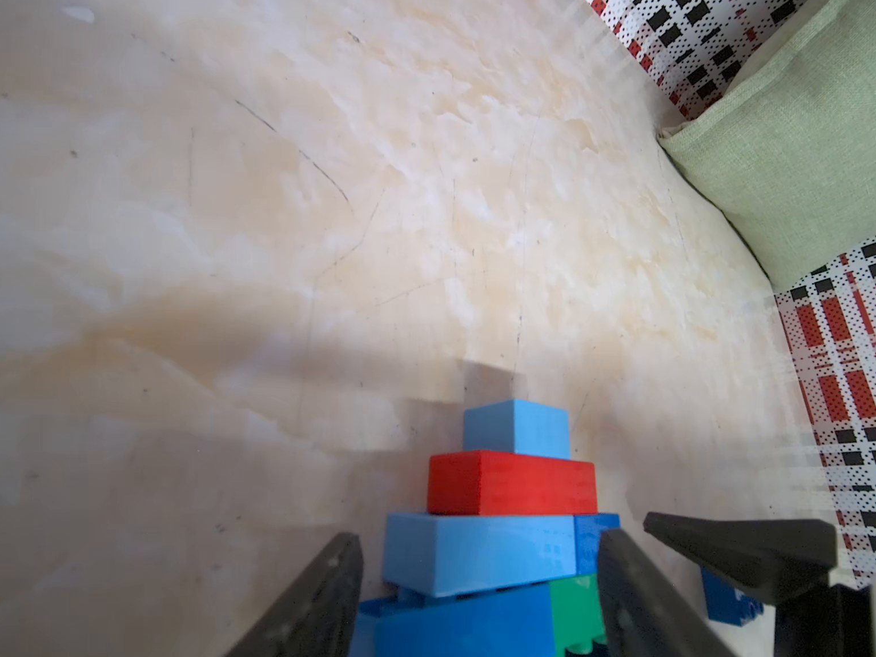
(1) Give the horizontal offset in the image from the fingertips to the small blue brick @ (523, 428). A rough figure will do.
Solution: 2 centimetres right.
(2) Tell me the distance from the camera to the small blue brick @ (523, 428).
a) 9 centimetres
b) 15 centimetres
Solution: b
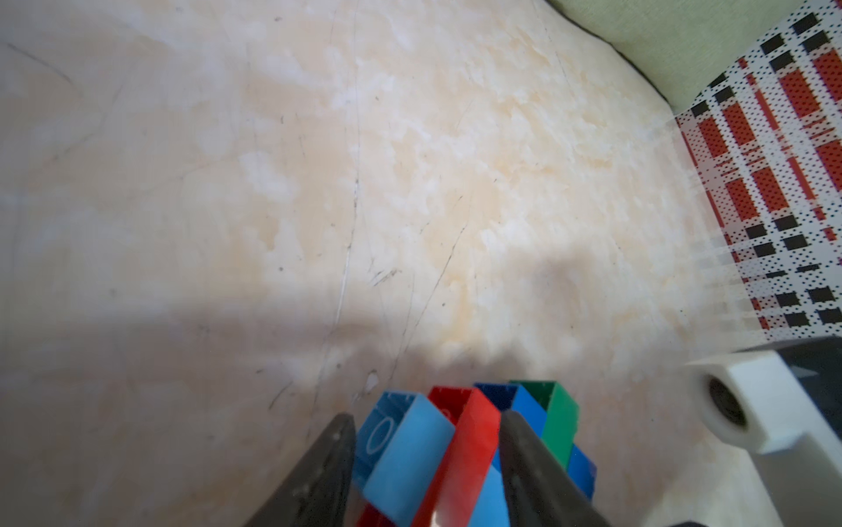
(3) Tell me the distance from the camera to the blue brick @ (404, 434).
a) 17 centimetres
b) 5 centimetres
c) 10 centimetres
Solution: c
